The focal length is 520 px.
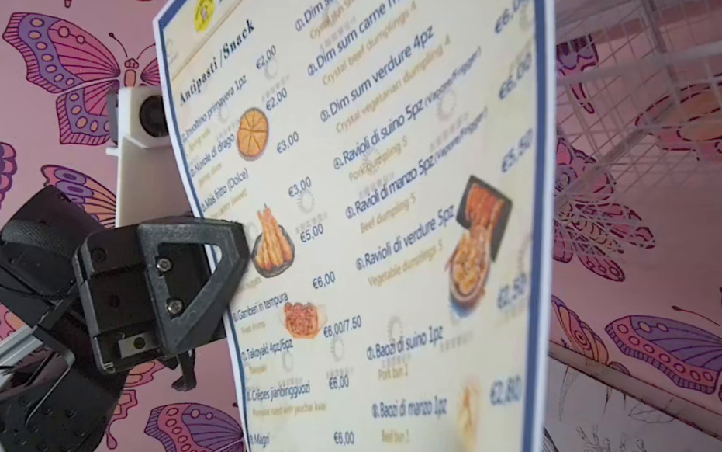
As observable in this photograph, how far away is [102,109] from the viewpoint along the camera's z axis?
0.70 metres

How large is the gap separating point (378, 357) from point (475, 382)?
0.06 metres

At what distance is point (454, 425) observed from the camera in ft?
0.38

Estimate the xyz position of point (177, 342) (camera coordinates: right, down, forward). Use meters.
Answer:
(-0.094, 0.055, 0.268)

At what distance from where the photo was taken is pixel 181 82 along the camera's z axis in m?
0.27

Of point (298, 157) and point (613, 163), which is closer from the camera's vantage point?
point (298, 157)

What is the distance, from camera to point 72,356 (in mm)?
334

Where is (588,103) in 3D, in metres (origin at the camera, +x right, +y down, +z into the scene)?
(0.193, -0.097, 0.449)

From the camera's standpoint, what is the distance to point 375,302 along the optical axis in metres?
0.16

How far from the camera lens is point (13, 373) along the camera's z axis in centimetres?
33.6

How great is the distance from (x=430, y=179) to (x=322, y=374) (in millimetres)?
97

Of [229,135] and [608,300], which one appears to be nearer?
[229,135]

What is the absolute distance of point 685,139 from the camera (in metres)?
0.39

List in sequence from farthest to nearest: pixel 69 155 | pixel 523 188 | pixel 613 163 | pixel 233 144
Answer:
1. pixel 69 155
2. pixel 613 163
3. pixel 233 144
4. pixel 523 188

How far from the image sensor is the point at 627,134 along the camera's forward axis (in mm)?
432

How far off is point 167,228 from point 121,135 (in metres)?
0.07

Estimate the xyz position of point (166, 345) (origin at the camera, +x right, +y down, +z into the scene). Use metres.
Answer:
(-0.103, 0.058, 0.273)

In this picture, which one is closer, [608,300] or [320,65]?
[320,65]

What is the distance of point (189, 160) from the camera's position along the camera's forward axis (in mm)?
271

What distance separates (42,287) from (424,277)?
29.2 centimetres

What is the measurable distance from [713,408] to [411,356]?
1.758 ft

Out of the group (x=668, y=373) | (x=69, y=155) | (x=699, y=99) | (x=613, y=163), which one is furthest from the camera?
(x=69, y=155)

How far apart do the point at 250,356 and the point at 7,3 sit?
0.65m
